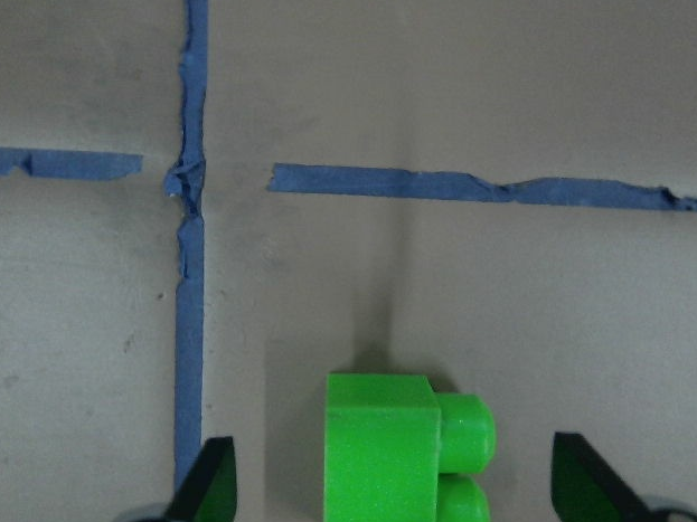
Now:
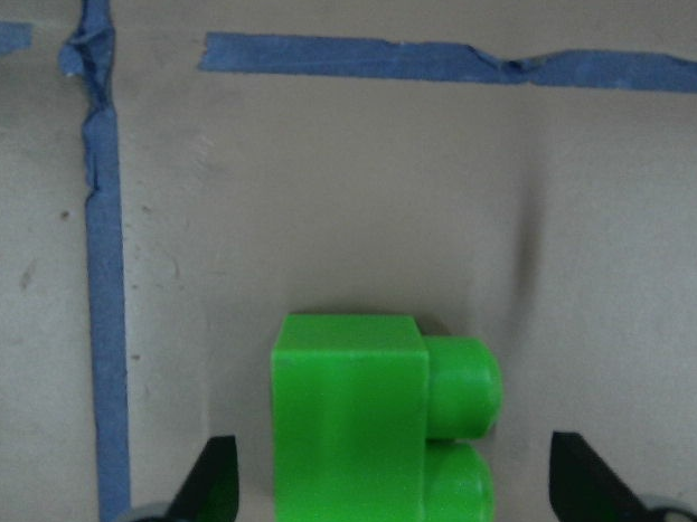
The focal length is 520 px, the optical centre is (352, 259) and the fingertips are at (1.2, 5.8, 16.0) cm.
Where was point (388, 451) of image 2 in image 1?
[409, 483]
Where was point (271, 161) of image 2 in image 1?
[319, 257]
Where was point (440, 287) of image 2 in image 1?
[447, 352]
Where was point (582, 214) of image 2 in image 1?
[556, 298]
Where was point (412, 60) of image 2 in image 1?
[427, 185]
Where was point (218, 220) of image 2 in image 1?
[278, 301]
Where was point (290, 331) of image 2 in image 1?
[334, 389]
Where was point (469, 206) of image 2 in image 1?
[469, 291]
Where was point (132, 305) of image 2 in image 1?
[208, 366]
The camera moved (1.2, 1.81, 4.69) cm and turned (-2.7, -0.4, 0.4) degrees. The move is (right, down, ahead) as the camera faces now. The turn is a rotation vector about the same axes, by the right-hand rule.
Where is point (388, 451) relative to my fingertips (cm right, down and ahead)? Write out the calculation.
Same point in image 1: (409, 483)
Lens distortion: small
With the camera's turn undone = (409, 483) rotated by (2.7, 0.4, -0.4) degrees = (413, 454)
Parallax in x = 413 − 388 = 25 px
Pixels from centre = 413 − 352 = 61 px
Depth = (focal length × move right − pixels from centre × move ahead) / parallax = (520 × 1.2 − 61 × 4.69) / 25 = (624 − 286.09) / 25 = 337.91 / 25 = 13.5 cm
Right of the camera = (x − centre x) × depth / focal length = (388 − 352) × 13.5 / 520 = 0.9 cm
Down from the camera = (y − centre y) × depth / focal length = (451 − 259) × 13.5 / 520 = 5.0 cm
From the fingertips = (right, down, depth) − fingertips = (0.9, 5.0, 13.5) − (1.2, 5.8, 16.0) = (-0.3, -0.8, -2.5) cm
Between the fingers? maybe
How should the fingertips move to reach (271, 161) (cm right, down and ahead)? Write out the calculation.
Same point in image 1: (319, 257)
Lens distortion: small
With the camera's turn undone = (319, 257) rotated by (2.7, 0.4, -0.4) degrees = (323, 233)
Parallax in y = 233 − 161 = 72 px
Pixels from centre = 233 − 259 = -26 px
Depth = (focal length × move down − pixels from centre × move ahead) / parallax = (520 × 1.81 − (-26) × 4.69) / 72 = (941.2 − (-121.94)) / 72 = 1063.14 / 72 = 14.8 cm
Right of the camera = (x − centre x) × depth / focal length = (271 − 352) × 14.8 / 520 = -2.3 cm
Down from the camera = (y − centre y) × depth / focal length = (161 − 259) × 14.8 / 520 = -2.8 cm
From the fingertips = (right, down, depth) − fingertips = (-2.3, -2.8, 14.8) − (1.2, 5.8, 16.0) = (-3.5, -8.6, -1.2) cm
Between the fingers? no
